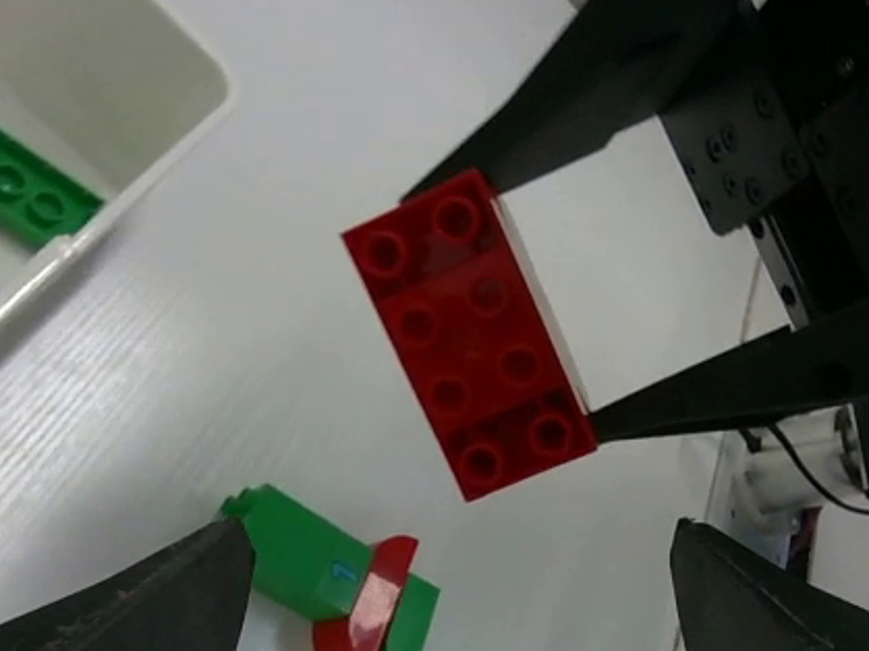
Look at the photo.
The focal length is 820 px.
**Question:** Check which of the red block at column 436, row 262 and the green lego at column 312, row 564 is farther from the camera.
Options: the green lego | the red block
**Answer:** the green lego

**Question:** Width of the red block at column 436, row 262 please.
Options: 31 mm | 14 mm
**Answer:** 31 mm

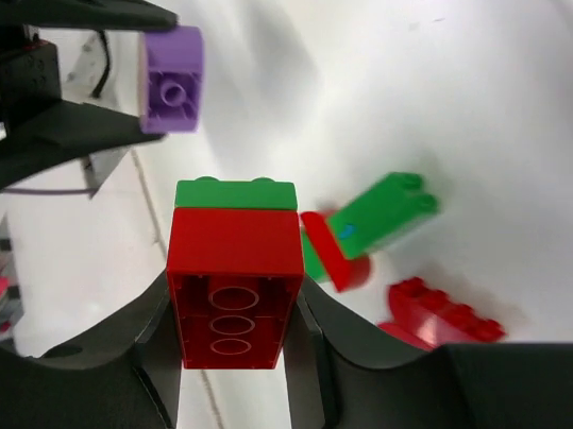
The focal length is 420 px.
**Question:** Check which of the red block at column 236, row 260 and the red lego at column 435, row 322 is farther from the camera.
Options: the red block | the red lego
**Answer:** the red lego

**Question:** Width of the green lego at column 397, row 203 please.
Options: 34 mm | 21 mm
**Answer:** 34 mm

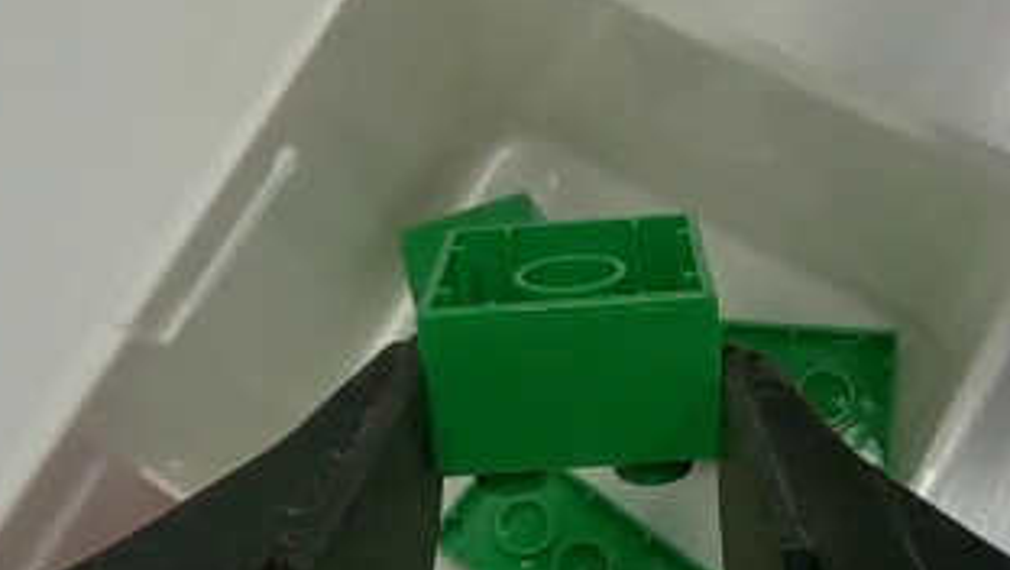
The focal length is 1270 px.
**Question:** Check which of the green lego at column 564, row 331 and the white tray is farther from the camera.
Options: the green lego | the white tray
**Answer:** the white tray

